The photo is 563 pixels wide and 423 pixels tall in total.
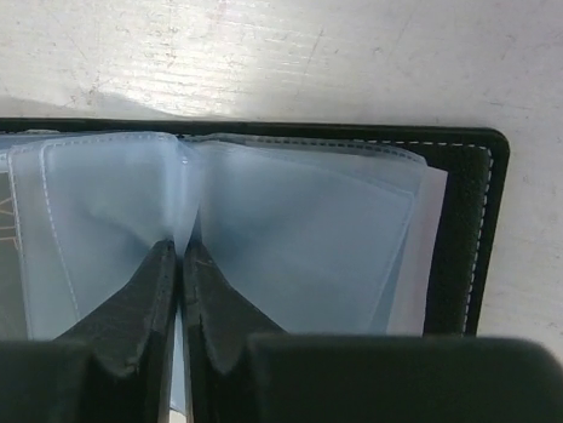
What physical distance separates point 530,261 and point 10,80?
0.141 meters

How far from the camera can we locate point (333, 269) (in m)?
0.136

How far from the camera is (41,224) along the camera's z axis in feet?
0.459

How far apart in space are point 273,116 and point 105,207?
1.98 inches

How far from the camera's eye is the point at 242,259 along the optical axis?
13.8 cm

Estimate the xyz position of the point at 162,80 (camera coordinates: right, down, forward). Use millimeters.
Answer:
(-30, -33, 127)

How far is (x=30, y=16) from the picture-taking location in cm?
12.3

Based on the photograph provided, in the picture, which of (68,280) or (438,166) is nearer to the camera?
(438,166)

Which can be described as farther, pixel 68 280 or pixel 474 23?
pixel 68 280

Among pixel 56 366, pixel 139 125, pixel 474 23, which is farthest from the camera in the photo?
pixel 139 125

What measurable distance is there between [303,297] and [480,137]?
5.6 cm

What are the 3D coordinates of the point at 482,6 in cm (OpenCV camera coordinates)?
(4.0, -4.1, 11.2)

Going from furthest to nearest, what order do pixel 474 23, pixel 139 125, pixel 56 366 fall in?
1. pixel 139 125
2. pixel 474 23
3. pixel 56 366

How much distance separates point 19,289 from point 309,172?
9.5 centimetres

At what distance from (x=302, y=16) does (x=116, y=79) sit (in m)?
0.049

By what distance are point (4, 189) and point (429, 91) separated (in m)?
0.112

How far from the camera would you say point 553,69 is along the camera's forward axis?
116 mm

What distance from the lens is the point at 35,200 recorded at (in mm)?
136

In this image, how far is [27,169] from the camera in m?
0.132

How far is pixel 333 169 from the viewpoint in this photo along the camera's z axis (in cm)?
12.5

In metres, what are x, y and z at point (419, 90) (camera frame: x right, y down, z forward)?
(0.030, -0.027, 0.121)

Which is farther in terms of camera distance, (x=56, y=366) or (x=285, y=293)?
(x=285, y=293)

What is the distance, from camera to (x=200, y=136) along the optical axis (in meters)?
0.133
